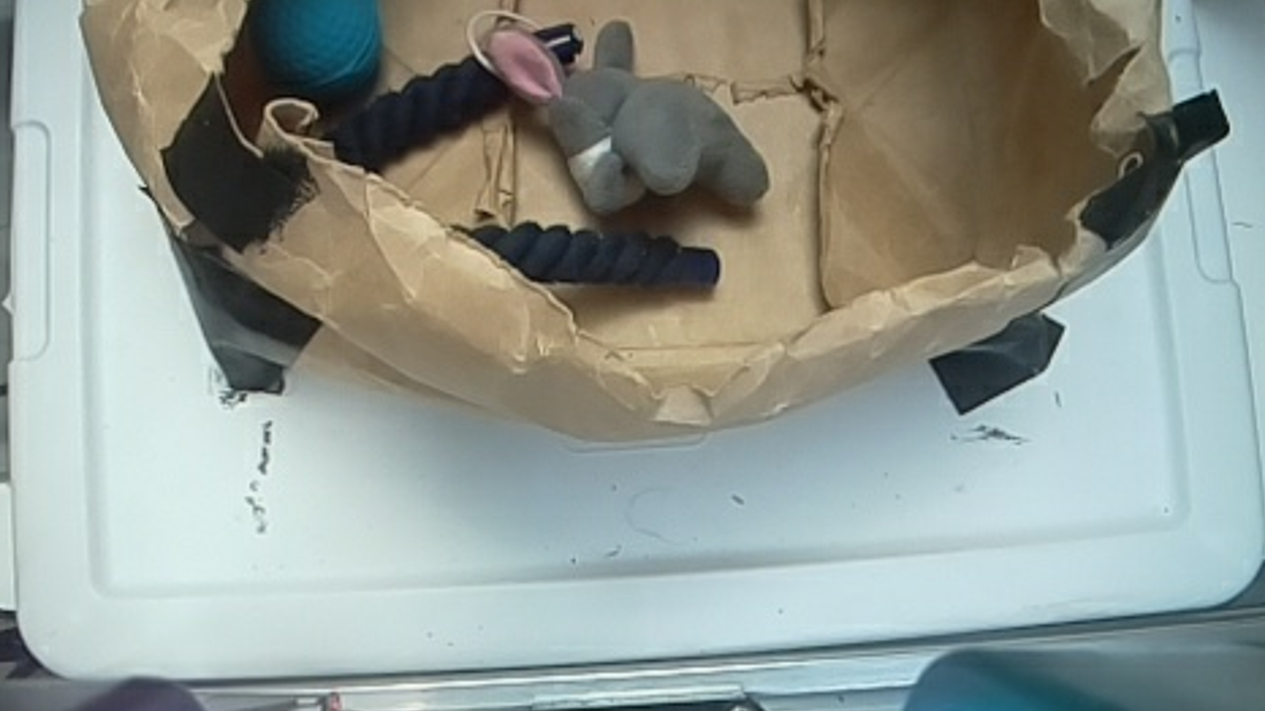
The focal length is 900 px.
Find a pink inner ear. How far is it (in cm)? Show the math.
Location: (525, 66)
Opposite edges: (493, 33), (556, 96)
Apparent size = sqrt((556 - 493)^2 + (96 - 33)^2) = 89 px
Physical size ≈ 2.6 cm
Depth = focal length * physical size / apparent size = 900 * 2.6 / 89 = 26.3 cm
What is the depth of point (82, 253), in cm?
29.8
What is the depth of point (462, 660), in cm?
28.4
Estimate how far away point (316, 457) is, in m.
0.290
